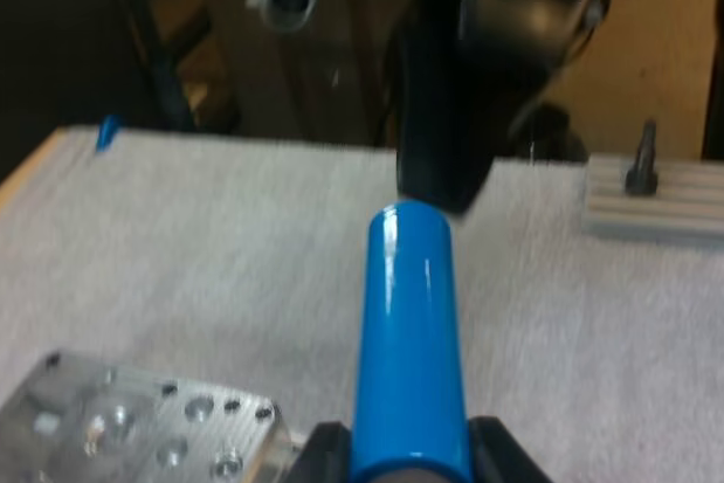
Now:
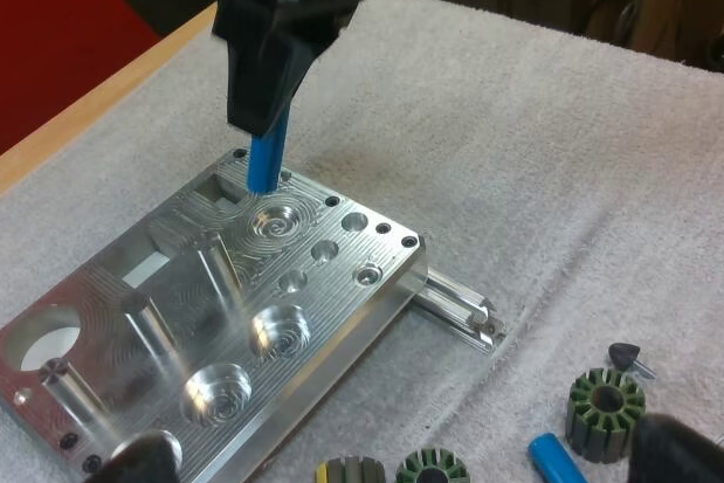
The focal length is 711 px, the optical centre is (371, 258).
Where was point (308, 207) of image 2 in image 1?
[143, 404]
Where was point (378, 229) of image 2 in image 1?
[227, 408]
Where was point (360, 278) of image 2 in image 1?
[219, 474]
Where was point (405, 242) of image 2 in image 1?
[259, 415]
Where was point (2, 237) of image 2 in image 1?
out of view
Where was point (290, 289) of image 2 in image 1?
out of view
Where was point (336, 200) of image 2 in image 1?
[174, 385]
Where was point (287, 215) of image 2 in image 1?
[121, 421]
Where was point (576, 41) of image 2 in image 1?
[378, 155]
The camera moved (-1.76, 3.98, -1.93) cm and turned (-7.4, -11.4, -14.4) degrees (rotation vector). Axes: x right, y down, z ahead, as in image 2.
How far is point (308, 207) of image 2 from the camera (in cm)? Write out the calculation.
In image 1: (143, 404)
Lens distortion: small
Corrected for the turn = (143, 404) rotated by (7.4, 11.4, 14.4) degrees = (276, 266)
Disparity in y = 266 - 207 = 59 px
Pixels from centre = 266 - 258 = 8 px
Depth = (focal length · move down - pixels from centre · move ahead) / disparity = (711 · 3.98 - 8 · (-1.93)) / 59 = (2829.78 - (-15.44)) / 59 = 2845.22 / 59 = 48.2 cm
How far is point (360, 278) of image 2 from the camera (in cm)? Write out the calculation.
In image 1: (219, 474)
Lens distortion: small
Corrected for the turn = (219, 474) rotated by (7.4, 11.4, 14.4) degrees = (329, 349)
Disparity in y = 349 - 278 = 71 px
Pixels from centre = 349 - 258 = 91 px
Depth = (focal length · move down - pixels from centre · move ahead) / disparity = (711 · 3.98 - 91 · (-1.93)) / 71 = (2829.78 - (-175.63)) / 71 = 3005.41 / 71 = 42.3 cm
